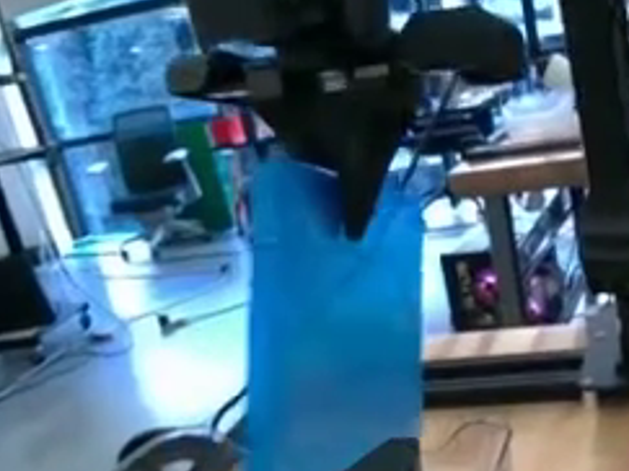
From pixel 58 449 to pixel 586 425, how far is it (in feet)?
10.07

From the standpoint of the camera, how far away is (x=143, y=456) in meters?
0.72

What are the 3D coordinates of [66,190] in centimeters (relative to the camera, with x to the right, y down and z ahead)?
(-143.6, -24.6, 537.9)

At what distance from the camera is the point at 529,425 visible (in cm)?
70.9

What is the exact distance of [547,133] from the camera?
93.91 inches

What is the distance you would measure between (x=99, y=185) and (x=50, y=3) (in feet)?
3.53

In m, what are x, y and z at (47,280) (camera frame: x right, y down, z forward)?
(-1.429, 0.268, 4.927)

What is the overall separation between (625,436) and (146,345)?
4022 millimetres

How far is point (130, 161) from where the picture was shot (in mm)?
5487

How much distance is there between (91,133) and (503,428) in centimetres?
507.4

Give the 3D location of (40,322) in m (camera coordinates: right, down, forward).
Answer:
(-1.389, 0.466, 4.625)

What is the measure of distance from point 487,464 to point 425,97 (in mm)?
354

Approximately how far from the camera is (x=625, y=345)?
2.301 ft

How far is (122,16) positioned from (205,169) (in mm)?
991

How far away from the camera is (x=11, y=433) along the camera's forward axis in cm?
371.6

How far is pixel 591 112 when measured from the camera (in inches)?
24.14

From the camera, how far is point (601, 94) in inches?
23.78

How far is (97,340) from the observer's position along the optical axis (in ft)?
15.57
